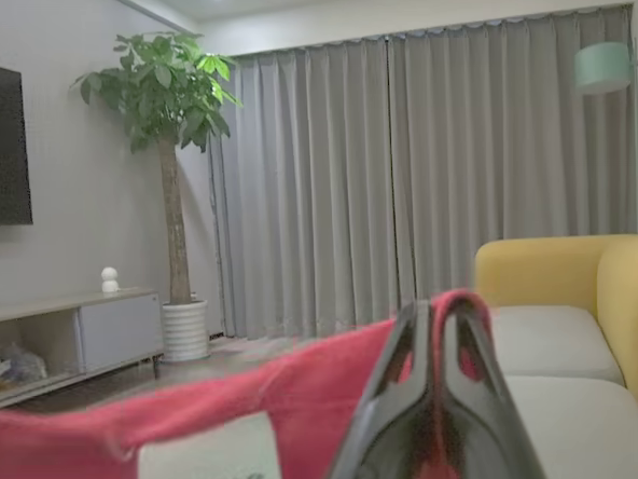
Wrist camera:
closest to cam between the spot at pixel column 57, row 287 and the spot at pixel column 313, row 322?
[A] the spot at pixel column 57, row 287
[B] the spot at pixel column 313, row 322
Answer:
A
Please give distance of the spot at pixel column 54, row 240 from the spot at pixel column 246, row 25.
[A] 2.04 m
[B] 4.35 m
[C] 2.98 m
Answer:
A
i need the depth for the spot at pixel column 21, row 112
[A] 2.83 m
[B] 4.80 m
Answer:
A
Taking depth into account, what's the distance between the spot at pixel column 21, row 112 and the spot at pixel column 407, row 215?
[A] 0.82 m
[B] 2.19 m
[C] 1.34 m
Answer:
B
